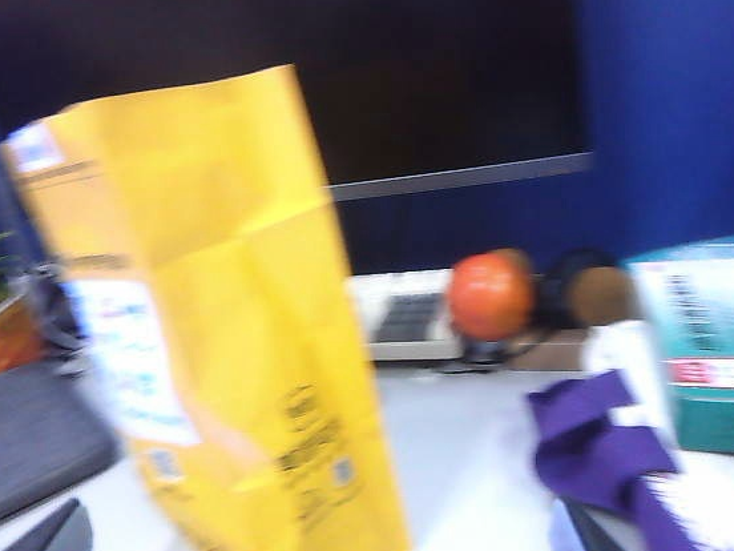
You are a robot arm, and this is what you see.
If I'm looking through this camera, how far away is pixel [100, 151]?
24.1 centimetres
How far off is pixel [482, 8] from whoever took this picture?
48.2 centimetres
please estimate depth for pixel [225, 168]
27.2 centimetres
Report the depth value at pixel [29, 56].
63.6 centimetres
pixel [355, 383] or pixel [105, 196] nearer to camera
Pixel [105, 196]
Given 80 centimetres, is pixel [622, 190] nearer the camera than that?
Yes
